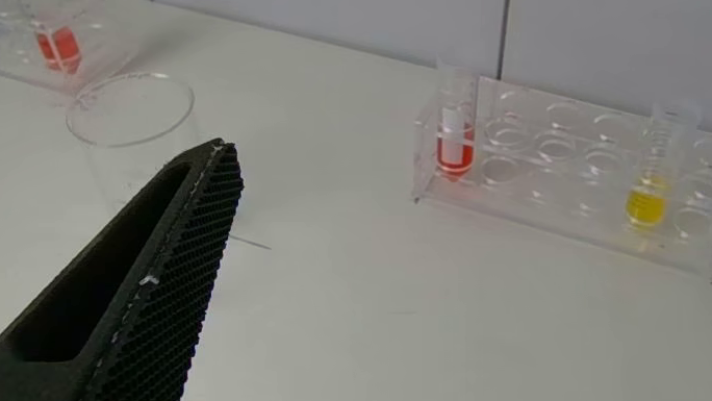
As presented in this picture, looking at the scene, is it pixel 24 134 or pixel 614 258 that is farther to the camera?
pixel 24 134

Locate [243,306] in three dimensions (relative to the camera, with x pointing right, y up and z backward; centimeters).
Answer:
(-7.4, -7.1, -47.0)

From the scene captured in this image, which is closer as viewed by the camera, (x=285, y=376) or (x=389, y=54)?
(x=285, y=376)

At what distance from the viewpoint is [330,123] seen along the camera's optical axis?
0.605 m

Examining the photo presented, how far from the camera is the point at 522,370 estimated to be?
0.421 meters

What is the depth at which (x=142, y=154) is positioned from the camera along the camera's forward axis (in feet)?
1.442

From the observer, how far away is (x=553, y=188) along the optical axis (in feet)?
1.605

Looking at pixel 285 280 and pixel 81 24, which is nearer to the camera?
pixel 285 280

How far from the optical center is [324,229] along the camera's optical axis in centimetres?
51.5

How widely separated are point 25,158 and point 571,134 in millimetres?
451

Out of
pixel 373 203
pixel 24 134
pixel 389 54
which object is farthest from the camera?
pixel 389 54

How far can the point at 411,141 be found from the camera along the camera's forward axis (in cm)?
58.4

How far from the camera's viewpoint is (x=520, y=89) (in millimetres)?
624

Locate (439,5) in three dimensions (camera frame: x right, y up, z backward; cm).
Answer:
(7.8, 18.0, -61.7)

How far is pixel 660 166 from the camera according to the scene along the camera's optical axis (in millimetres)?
455

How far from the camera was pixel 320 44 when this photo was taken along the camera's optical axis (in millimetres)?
699

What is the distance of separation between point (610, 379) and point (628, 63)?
294mm

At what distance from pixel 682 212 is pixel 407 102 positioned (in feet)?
0.871

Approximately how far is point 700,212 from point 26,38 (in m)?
0.586

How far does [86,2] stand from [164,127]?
0.236 meters

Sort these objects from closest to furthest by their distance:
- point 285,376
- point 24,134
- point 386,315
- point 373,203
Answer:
point 285,376
point 386,315
point 373,203
point 24,134

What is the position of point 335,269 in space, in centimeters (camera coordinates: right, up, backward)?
(-1.3, -4.9, -48.8)

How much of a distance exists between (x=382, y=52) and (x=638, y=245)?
0.329m
